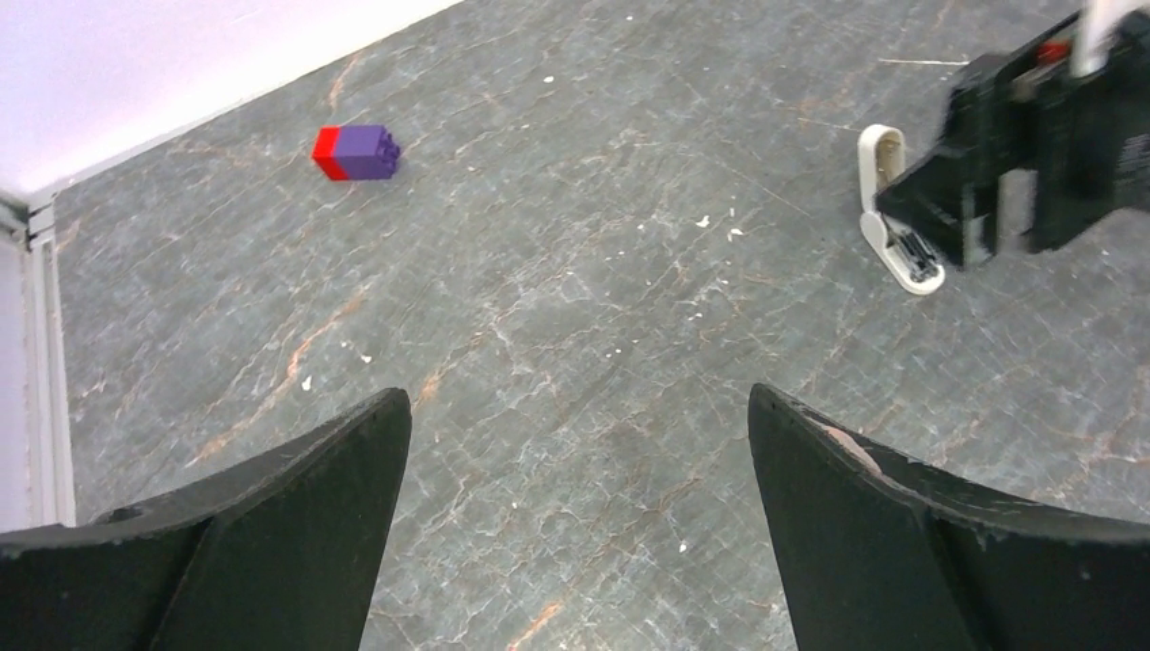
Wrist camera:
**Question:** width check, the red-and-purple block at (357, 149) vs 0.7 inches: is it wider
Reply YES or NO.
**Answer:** YES

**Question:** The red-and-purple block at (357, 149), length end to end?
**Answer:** 2.7 inches

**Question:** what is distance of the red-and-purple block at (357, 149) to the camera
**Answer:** 18.6 inches

